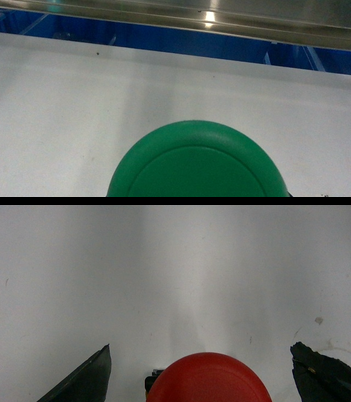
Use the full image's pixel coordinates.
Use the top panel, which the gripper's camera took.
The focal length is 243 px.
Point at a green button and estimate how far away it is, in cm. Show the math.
Position in the image: (199, 185)
Edge pixels: (111, 180), (283, 180)
Size in the image = 283 - 111 = 172 px
Real size ~ 4.8 cm
Distance from the camera = focal length * real size / size in the image = 243 * 4.8 / 172 = 6.8 cm
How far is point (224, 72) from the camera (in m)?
0.424
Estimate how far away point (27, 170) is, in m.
0.290
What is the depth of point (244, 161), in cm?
6.3
